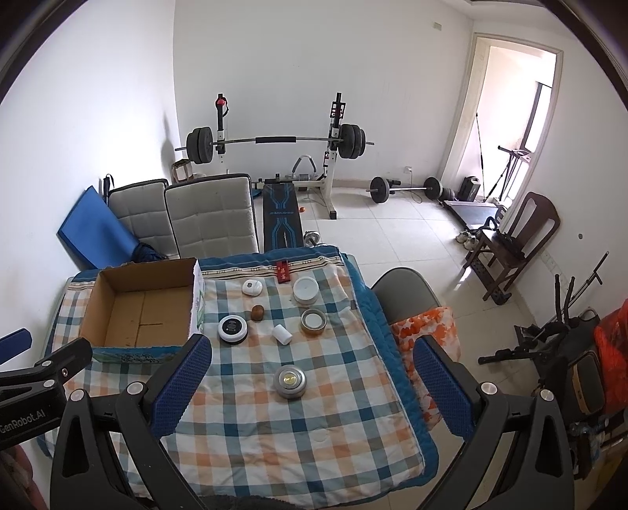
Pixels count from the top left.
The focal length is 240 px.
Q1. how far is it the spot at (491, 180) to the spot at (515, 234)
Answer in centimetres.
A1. In the real scene, the spot at (491, 180) and the spot at (515, 234) are separated by 170.2 centimeters, point to point.

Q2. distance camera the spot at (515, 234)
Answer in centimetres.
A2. The camera sees the spot at (515, 234) at a depth of 152.3 centimeters.

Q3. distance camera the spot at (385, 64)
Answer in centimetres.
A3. The picture puts the spot at (385, 64) at a depth of 157.7 centimeters.

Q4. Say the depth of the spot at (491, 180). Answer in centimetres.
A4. The spot at (491, 180) has a depth from the camera of 264.0 centimeters.

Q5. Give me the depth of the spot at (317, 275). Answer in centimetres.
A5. Measured from the camera, the spot at (317, 275) is 67.7 centimeters away.

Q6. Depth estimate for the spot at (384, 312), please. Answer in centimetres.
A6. The spot at (384, 312) lies at roughly 66.5 centimeters from the camera.

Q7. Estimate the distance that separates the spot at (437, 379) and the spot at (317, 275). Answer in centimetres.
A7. As the crow flies, the spot at (437, 379) to the spot at (317, 275) is 59.6 centimeters.

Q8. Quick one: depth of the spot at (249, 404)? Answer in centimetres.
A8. In this image, the depth of the spot at (249, 404) is roughly 43.9 centimeters.

